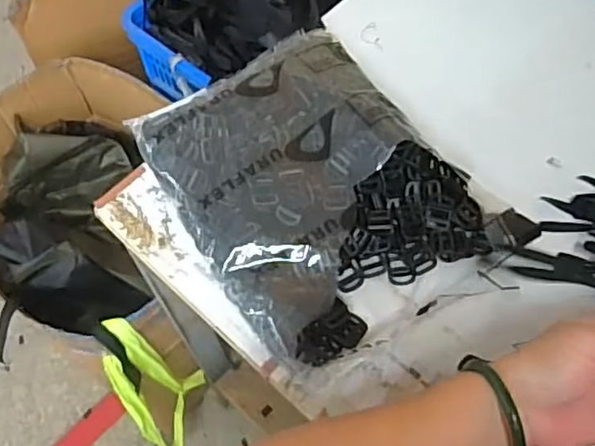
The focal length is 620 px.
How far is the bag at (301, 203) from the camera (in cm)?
63.7
